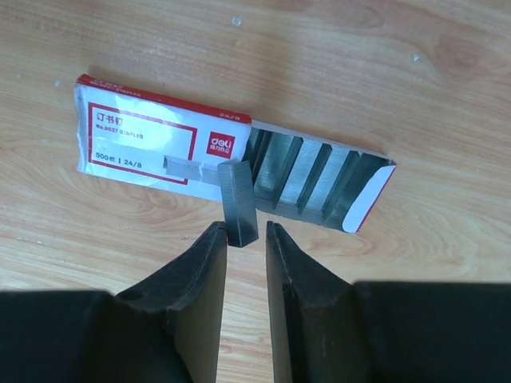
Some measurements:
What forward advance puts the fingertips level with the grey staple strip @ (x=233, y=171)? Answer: ~1.4 cm
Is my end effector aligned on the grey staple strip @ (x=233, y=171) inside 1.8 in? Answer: Yep
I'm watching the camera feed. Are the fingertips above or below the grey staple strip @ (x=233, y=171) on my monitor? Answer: Below
